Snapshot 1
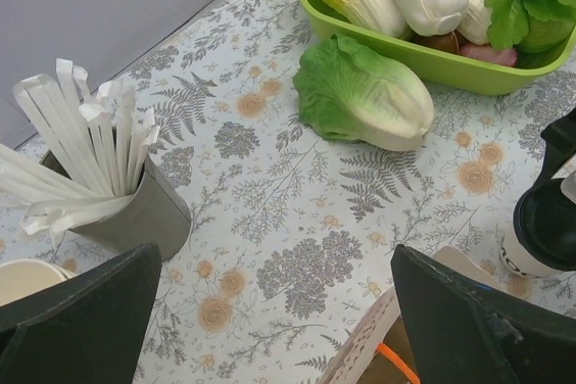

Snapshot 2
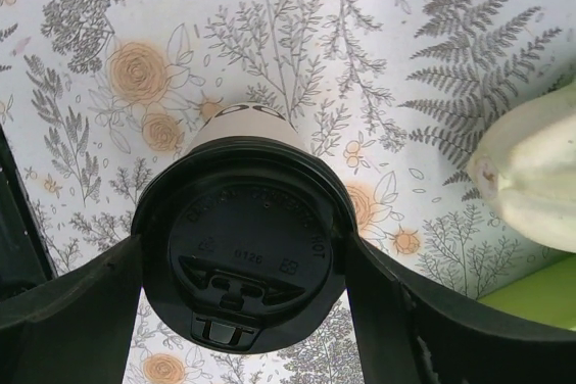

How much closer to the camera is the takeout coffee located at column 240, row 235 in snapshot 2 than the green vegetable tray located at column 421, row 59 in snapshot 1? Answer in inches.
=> 14.1 inches
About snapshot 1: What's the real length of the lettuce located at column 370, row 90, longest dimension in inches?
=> 6.9 inches
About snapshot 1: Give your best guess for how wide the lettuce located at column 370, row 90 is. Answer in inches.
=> 4.4 inches
